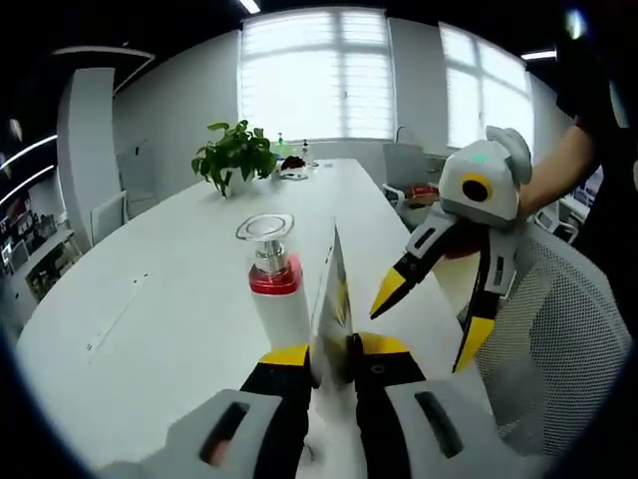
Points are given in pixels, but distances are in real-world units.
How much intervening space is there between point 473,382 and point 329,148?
237.6cm

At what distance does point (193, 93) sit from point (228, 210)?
2417mm

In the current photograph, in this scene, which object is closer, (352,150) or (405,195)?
(405,195)

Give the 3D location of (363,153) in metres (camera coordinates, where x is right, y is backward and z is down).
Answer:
(0.449, -2.226, -0.971)

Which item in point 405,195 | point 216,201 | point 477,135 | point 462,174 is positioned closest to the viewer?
point 462,174

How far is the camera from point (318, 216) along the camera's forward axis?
1.950ft

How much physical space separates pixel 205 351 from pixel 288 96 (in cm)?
248.1

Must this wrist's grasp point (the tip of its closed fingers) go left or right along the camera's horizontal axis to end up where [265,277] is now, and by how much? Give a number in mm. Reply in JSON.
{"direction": "left", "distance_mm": 40}

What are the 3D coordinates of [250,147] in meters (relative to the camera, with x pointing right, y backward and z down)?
(-0.301, -0.776, -0.378)

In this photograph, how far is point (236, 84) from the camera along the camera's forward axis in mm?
1805

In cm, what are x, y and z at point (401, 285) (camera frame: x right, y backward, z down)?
(7.0, -17.9, 4.3)

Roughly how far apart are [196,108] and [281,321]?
2.860 metres

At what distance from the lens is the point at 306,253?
0.421 m

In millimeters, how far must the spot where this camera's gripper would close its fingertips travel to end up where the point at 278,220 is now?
76

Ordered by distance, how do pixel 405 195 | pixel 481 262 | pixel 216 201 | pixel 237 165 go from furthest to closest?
pixel 405 195 > pixel 216 201 > pixel 237 165 > pixel 481 262

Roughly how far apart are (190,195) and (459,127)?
286.8cm

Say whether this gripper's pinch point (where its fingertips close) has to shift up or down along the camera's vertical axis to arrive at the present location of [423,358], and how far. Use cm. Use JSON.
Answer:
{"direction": "down", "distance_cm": 9.1}

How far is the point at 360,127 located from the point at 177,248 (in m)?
2.249

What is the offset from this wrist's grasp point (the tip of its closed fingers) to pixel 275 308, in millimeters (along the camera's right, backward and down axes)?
(-35, -30, 4)

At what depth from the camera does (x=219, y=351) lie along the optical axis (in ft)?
0.716

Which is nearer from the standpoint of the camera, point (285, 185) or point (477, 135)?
point (285, 185)

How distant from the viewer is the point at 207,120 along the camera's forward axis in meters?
1.978

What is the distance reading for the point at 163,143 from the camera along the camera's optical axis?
203.4 centimetres

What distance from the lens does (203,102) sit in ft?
6.113

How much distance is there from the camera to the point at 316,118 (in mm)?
2086

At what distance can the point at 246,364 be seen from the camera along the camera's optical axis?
206mm

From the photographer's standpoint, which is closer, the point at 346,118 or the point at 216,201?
the point at 216,201
